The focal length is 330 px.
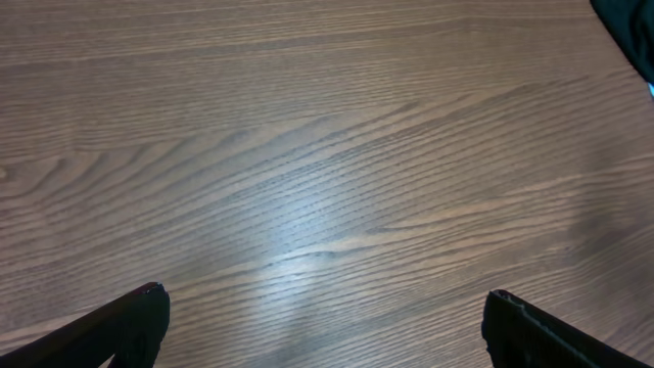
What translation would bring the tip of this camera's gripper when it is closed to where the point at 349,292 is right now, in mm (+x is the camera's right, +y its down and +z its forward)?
(20, 61, 194)

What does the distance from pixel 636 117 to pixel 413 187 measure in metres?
0.351

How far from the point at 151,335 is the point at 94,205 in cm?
22.6

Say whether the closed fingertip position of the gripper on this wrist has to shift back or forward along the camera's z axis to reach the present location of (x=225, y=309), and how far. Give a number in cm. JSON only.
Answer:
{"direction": "forward", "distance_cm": 16.9}

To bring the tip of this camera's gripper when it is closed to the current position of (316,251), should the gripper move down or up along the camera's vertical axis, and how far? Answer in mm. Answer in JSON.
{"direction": "down", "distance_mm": 25}

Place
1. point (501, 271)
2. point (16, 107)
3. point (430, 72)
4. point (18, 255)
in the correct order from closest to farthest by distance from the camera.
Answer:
point (18, 255) → point (16, 107) → point (501, 271) → point (430, 72)

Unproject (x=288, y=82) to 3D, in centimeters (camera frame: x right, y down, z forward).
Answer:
(-3.9, -10.3, 33.3)

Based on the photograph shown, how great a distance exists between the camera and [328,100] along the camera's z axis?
337 millimetres

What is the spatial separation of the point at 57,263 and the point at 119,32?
0.211 meters

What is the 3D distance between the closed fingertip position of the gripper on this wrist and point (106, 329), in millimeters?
53

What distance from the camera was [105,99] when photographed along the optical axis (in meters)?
0.288

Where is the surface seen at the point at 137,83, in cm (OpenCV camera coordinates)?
(-17.2, -9.2, 29.8)

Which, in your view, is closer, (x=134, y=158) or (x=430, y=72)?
(x=134, y=158)

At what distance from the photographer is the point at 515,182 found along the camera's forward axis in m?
0.362

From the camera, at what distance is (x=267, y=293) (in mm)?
274

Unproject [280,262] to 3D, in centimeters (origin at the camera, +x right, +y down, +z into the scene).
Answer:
(-4.1, 6.6, 28.3)

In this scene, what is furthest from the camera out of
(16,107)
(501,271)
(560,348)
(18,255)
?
(501,271)

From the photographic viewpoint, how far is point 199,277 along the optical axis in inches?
10.48

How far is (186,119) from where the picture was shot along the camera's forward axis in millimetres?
299

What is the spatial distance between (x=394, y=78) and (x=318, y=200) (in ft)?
0.544

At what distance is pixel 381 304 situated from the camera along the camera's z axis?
29.3 cm

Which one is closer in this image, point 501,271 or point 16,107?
point 16,107

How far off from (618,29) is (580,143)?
0.682 ft

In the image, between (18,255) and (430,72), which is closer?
(18,255)

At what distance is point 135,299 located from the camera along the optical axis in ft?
0.263

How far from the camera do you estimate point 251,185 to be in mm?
296

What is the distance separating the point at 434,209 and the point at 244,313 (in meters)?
0.201
